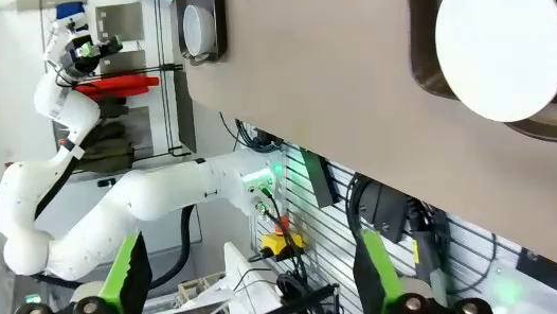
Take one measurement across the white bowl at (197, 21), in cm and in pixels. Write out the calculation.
Actual size ≈ 10.4 cm
Edge pixels: (199, 7), (199, 54)
Size in the image = 54 - 7 = 47 px
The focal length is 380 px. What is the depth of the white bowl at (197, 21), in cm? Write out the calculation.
Distance = focal length × actual size / size in the image = 380 × 10.4 / 47 = 84.1 cm
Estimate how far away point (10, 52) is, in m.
2.832
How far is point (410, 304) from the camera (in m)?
0.091
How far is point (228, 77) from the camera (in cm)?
83.0
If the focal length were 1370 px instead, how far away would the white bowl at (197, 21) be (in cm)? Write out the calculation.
Distance = focal length × actual size / size in the image = 1370 × 10.4 / 47 = 303.1 cm
